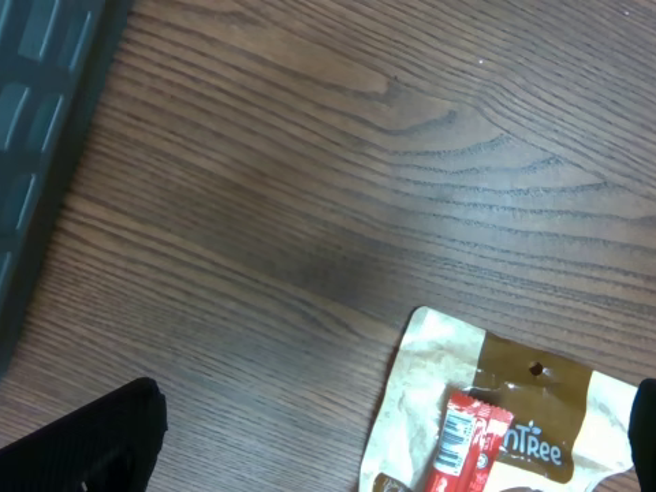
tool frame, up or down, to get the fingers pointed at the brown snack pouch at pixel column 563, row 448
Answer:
Move down.
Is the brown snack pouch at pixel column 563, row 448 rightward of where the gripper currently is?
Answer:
yes
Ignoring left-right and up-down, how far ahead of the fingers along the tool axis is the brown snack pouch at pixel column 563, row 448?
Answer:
Close to 10.1 cm.
